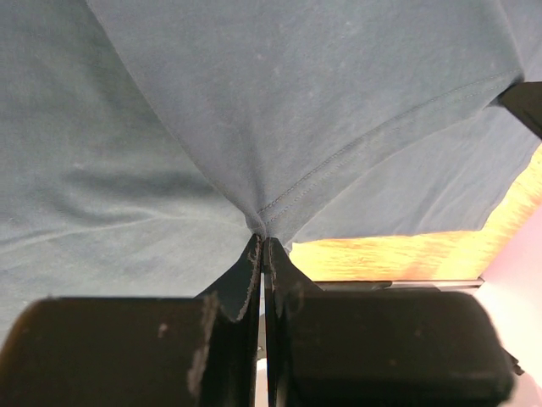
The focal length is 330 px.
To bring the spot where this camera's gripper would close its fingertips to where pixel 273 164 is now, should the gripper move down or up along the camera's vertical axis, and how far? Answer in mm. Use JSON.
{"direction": "up", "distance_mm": 43}

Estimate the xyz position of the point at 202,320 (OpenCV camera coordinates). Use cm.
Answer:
(-0.7, 1.1, 3.3)

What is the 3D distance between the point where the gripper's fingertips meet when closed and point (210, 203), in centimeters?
7.5

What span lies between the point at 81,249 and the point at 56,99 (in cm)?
8.3

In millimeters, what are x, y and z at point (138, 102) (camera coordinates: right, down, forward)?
(-64, -50, 159)

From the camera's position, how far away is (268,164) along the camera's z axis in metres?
0.195

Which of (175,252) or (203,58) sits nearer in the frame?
(203,58)

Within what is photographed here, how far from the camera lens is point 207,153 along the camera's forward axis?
18.1 cm

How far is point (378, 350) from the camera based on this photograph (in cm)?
3.1

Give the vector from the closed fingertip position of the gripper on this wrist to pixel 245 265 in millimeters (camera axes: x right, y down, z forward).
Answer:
(-5, 2, -40)

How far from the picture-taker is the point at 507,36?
7.79 inches

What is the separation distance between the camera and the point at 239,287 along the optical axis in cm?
9.0

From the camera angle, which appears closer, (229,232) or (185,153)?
(185,153)

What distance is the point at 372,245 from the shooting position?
13.86 inches

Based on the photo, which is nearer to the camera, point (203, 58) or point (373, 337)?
point (373, 337)

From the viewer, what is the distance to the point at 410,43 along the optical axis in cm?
19.2

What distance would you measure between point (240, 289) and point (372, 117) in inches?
6.35

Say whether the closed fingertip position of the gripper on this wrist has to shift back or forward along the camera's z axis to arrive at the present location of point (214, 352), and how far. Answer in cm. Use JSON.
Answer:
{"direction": "back", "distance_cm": 11.3}

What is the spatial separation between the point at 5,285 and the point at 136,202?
77 mm

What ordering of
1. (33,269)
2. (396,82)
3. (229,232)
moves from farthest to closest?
1. (229,232)
2. (396,82)
3. (33,269)

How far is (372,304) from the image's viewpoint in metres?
0.034

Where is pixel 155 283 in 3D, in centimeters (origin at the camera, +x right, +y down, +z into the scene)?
(-8.0, 5.3, 22.7)

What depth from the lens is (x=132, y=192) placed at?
181mm

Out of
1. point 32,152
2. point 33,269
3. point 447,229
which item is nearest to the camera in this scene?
point 32,152

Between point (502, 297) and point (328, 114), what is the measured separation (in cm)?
65.4

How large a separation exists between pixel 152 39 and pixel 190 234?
0.388 ft

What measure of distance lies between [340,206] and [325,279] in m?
0.094
